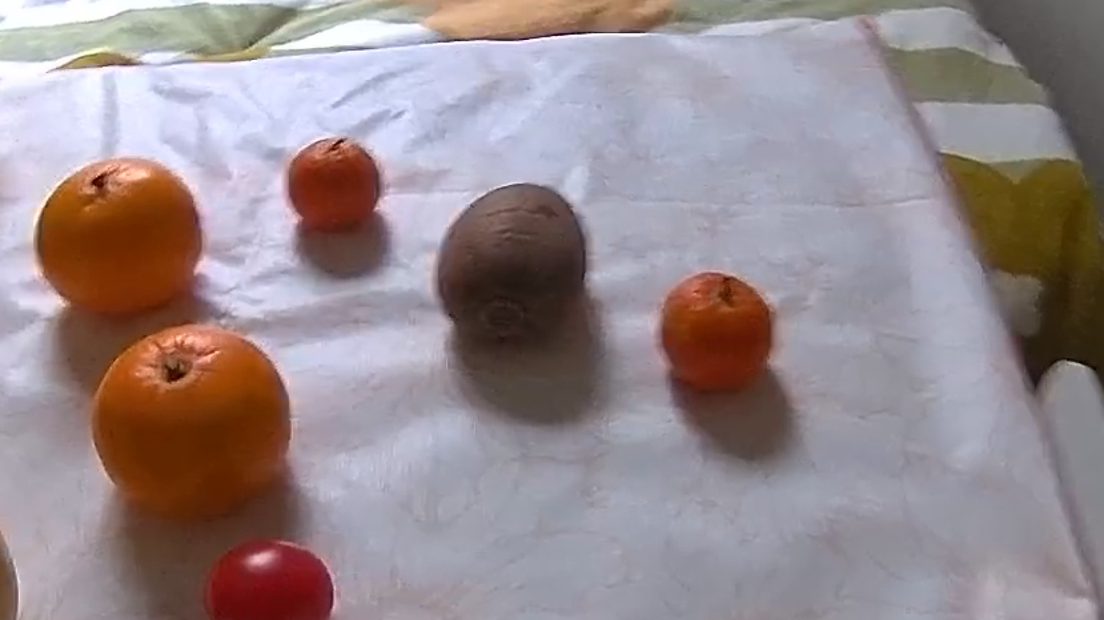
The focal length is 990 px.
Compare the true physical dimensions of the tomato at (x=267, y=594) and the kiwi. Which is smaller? The tomato
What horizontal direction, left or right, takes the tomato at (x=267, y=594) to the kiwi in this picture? Right
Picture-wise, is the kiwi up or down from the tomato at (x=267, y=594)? Up
